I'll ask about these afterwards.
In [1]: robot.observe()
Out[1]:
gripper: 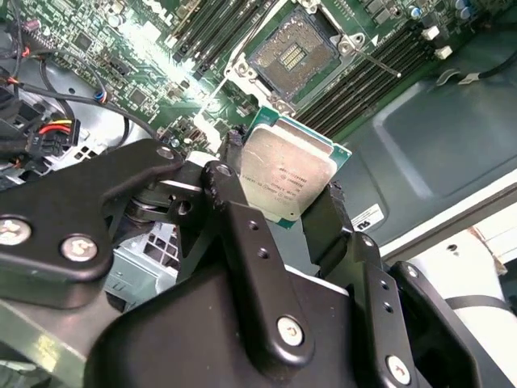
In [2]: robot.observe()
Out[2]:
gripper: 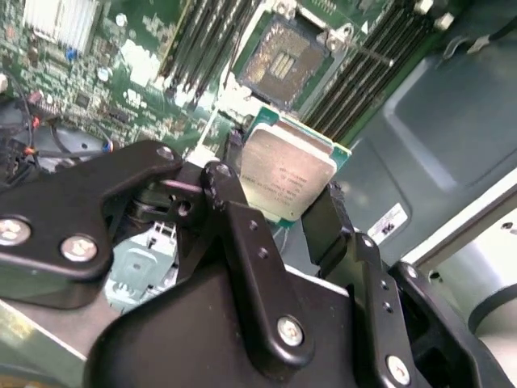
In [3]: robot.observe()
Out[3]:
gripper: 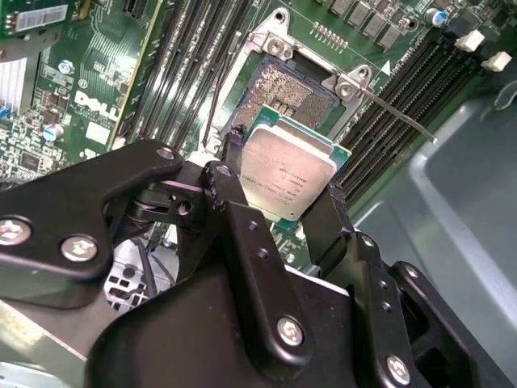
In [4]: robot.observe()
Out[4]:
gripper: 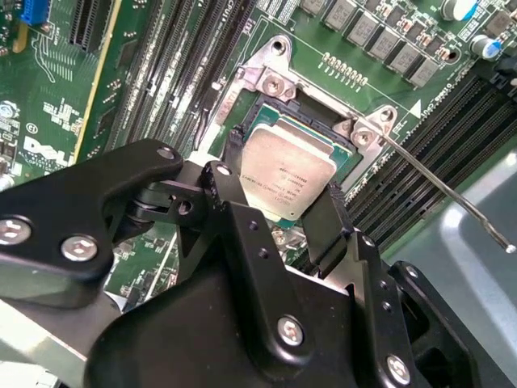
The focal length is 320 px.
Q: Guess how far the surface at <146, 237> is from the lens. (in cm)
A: 18.7
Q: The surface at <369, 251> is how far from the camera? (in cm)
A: 11.3
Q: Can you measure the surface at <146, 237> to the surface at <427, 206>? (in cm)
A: 15.7
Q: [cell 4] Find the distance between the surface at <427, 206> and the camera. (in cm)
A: 16.7
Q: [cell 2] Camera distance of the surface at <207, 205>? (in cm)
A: 10.4
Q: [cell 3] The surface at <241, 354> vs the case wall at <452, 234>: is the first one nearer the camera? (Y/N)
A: Y
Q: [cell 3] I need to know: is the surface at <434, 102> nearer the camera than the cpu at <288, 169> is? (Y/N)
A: N
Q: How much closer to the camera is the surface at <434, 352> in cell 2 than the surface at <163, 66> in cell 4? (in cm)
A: 3.7
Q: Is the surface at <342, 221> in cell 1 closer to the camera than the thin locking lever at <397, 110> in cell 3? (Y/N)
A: Y
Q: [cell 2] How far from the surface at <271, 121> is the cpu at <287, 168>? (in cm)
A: 2.2
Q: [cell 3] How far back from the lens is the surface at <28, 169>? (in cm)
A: 22.2
